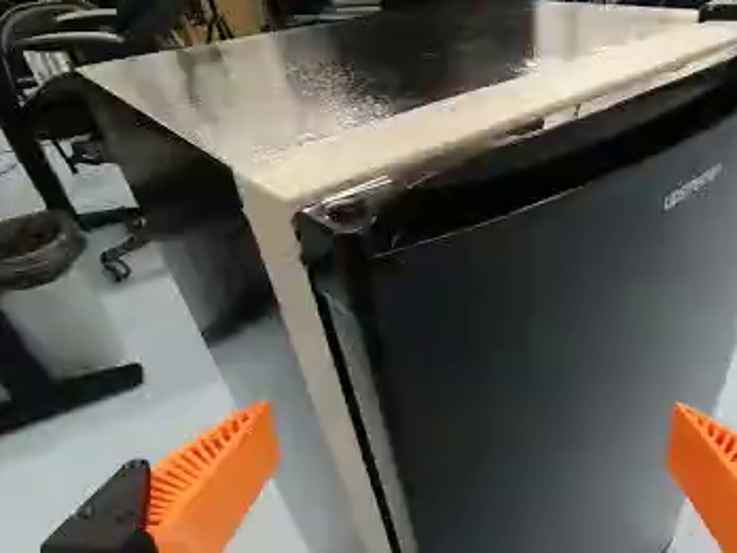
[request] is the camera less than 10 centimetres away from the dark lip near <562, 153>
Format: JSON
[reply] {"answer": false}
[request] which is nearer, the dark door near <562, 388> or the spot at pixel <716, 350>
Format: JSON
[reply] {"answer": "dark door near <562, 388>"}
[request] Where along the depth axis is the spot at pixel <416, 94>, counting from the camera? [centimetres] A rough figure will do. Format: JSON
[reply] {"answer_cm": 28}
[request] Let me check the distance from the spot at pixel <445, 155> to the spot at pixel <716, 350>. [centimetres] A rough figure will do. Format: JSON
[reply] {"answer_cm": 42}
